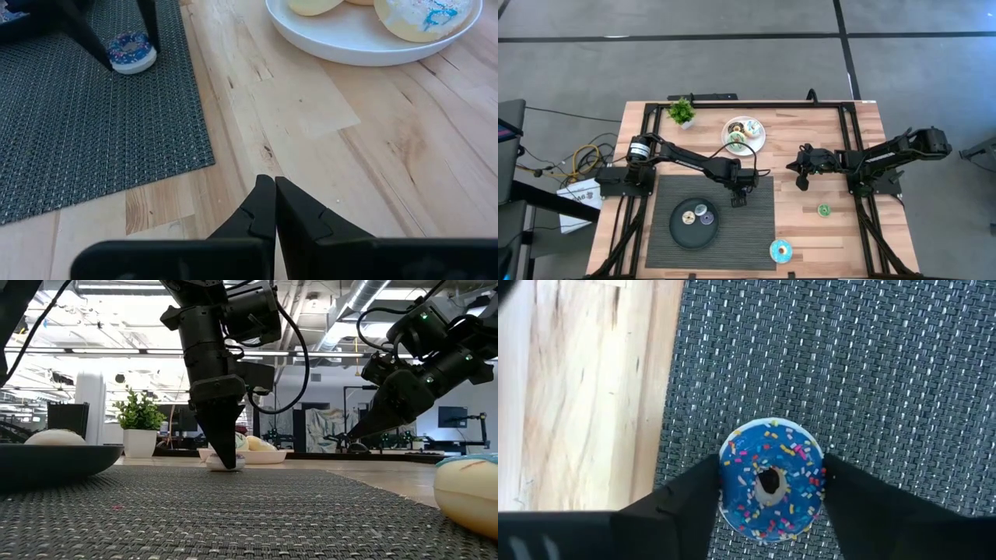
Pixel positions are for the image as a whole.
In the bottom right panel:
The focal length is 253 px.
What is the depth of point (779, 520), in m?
0.094
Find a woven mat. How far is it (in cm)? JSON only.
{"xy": [871, 365], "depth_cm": 10.3}
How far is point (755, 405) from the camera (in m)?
0.105
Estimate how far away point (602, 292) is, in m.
0.102
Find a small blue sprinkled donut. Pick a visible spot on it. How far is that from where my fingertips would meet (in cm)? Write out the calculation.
Where the fingertips would meet: pixel (771, 467), depth ≈ 11.0 cm
Small blue sprinkled donut: pixel (770, 480), depth ≈ 9.5 cm
Forward = object depth - fingertip depth = 9.5 - 11.0 = -1.5 cm
Right of the fingertips ≈ -0.2 cm
Down from the fingertips ≈ 0.2 cm
Distance = √(forward² + right² + down²) = √((-1.5)² + (-0.2)² + 0.2²) = 1.5 cm
